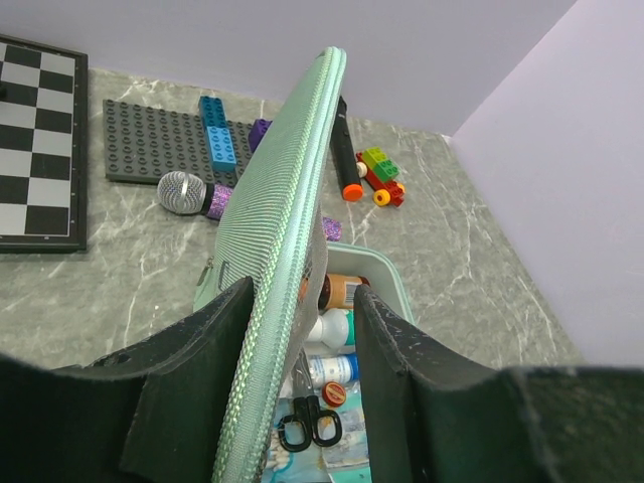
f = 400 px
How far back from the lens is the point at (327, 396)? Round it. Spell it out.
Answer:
forty centimetres
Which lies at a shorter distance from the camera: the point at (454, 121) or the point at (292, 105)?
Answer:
the point at (292, 105)
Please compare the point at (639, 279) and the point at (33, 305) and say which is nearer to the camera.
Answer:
the point at (33, 305)
